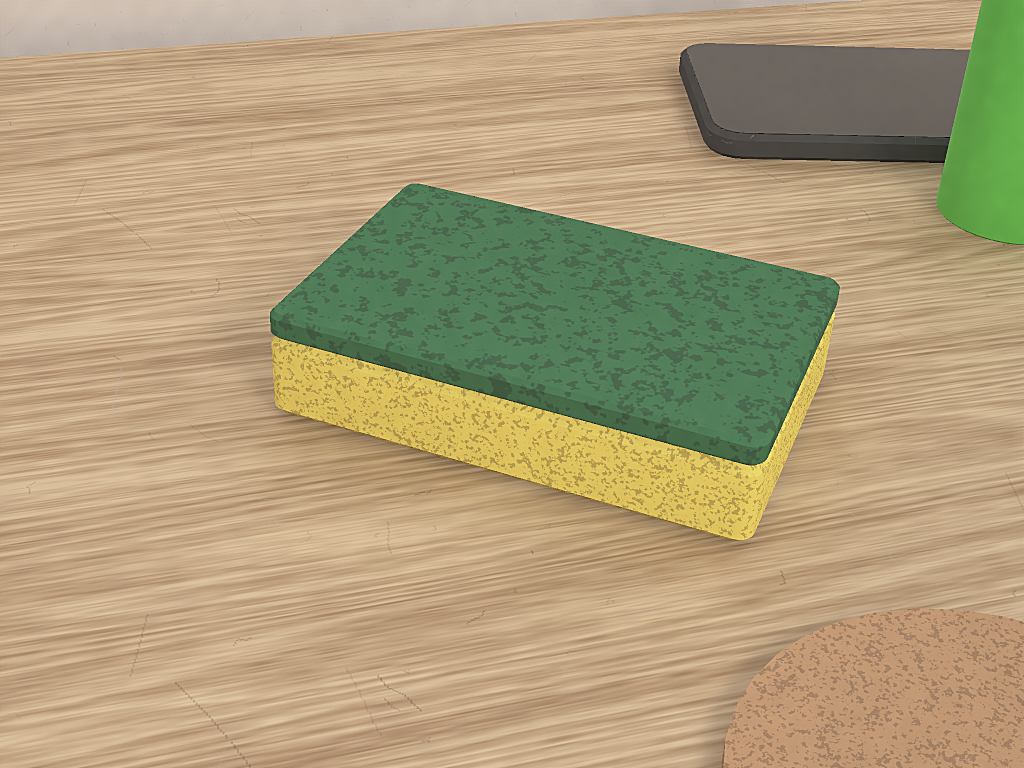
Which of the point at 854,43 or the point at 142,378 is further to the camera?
the point at 854,43

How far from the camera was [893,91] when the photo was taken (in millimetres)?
466

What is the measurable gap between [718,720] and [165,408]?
14.1 centimetres

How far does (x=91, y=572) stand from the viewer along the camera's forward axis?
0.28 metres

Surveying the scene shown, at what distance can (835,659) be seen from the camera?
0.26m

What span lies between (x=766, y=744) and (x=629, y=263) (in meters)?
0.12

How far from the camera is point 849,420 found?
1.080 feet

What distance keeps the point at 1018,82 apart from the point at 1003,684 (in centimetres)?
18.3

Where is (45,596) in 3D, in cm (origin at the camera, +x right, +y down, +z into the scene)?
(-8.6, 3.9, 27.1)

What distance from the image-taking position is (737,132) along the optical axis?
435 mm

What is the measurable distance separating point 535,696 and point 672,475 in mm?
56

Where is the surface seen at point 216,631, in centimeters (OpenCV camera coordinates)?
(-5.3, 4.5, 26.6)

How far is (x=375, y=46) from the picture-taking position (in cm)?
50.0

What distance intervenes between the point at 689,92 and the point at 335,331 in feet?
0.68

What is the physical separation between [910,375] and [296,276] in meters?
0.15

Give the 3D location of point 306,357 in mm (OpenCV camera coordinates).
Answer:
(-43, -6, 309)

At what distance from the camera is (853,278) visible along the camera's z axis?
0.38m

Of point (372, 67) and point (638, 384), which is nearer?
point (638, 384)

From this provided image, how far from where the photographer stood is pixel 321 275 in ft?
1.05

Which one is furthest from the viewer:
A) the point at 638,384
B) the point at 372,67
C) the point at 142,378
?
the point at 372,67

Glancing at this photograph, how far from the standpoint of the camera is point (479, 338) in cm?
30.3

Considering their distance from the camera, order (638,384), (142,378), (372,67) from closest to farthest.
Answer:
(638,384), (142,378), (372,67)

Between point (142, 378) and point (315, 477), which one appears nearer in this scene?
point (315, 477)
